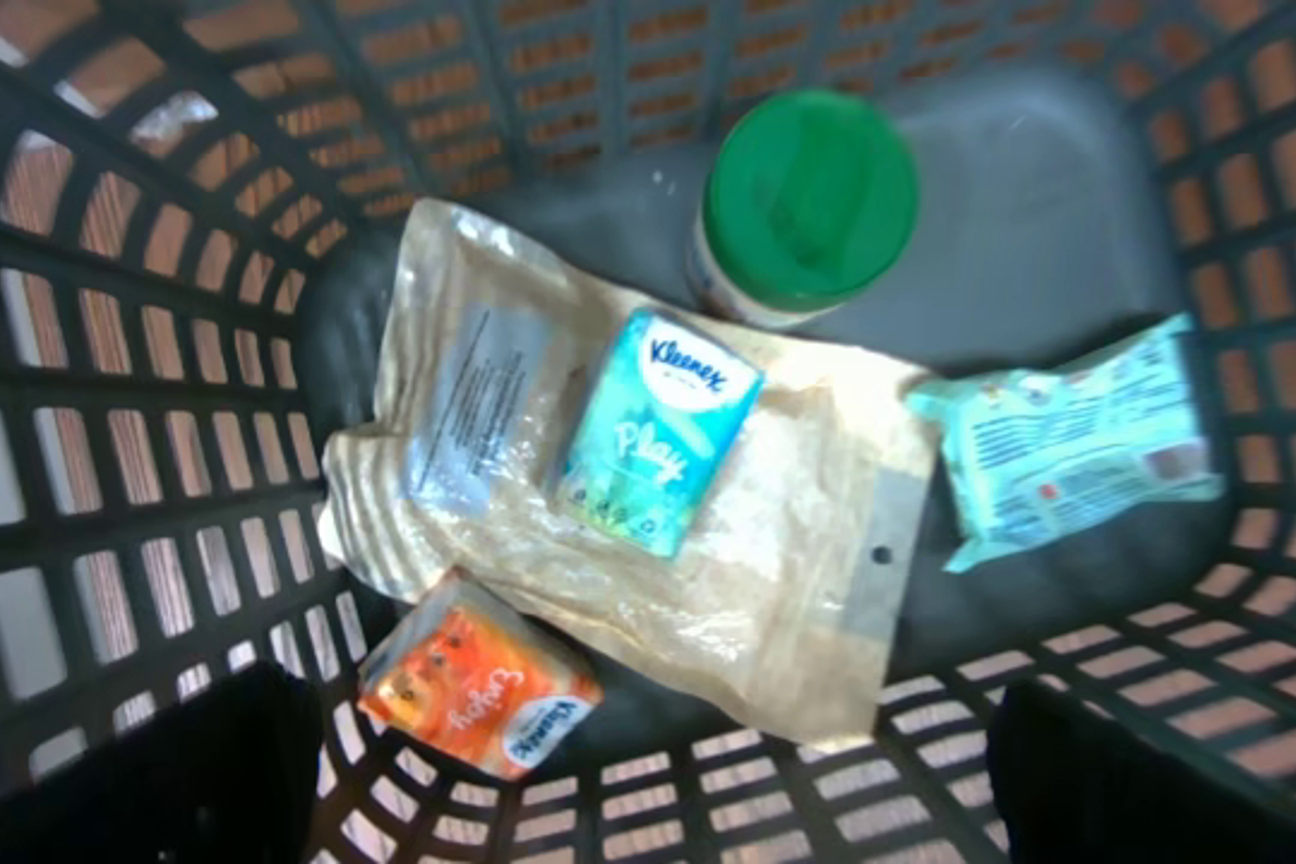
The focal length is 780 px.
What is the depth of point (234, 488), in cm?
24.4
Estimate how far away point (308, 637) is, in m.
0.263
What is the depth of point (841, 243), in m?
0.240
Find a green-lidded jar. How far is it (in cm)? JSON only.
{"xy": [812, 200], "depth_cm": 23.9}
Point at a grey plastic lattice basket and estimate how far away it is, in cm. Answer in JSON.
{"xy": [118, 267], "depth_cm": 20.8}
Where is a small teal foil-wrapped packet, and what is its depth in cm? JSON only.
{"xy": [678, 387], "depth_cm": 26.1}
